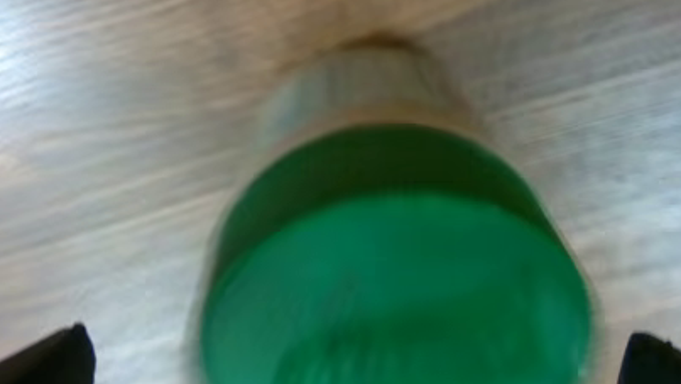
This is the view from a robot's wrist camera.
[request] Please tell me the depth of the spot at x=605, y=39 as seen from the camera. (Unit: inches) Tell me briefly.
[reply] In this image, the depth of the spot at x=605, y=39 is roughly 5.8 inches.
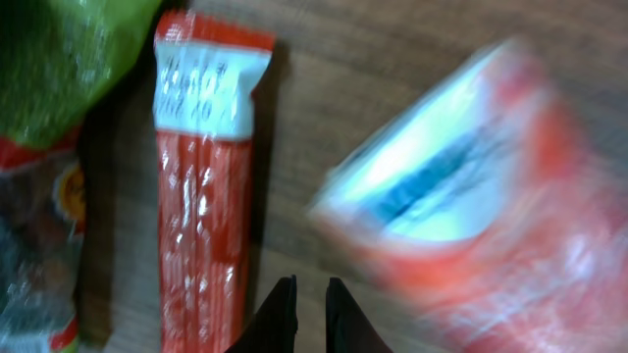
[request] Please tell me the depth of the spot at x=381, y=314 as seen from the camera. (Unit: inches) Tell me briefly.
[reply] In this image, the depth of the spot at x=381, y=314 is roughly 4.3 inches.
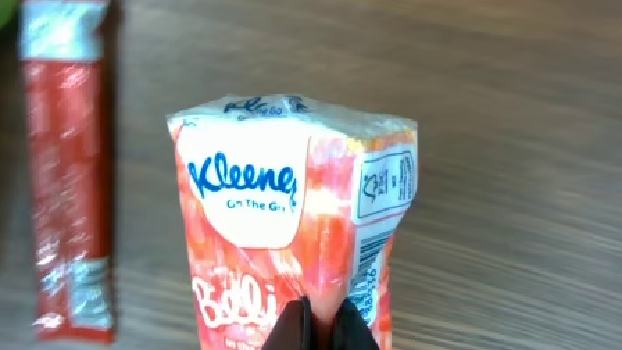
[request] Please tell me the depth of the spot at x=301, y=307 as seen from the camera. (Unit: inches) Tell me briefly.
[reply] In this image, the depth of the spot at x=301, y=307 is roughly 3.4 inches.
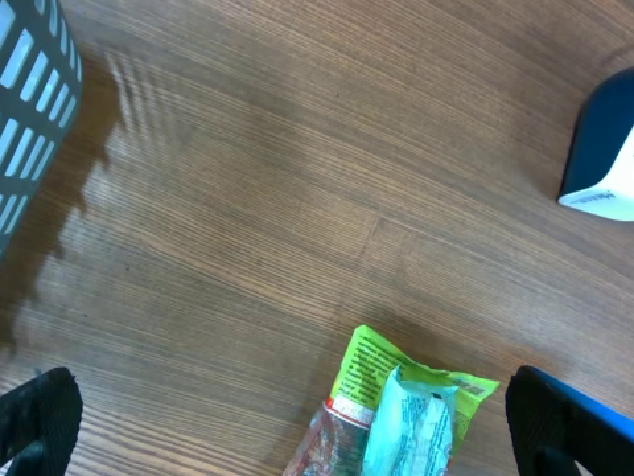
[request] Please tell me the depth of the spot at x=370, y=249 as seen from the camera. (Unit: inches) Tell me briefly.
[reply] In this image, the depth of the spot at x=370, y=249 is roughly 13.9 inches.
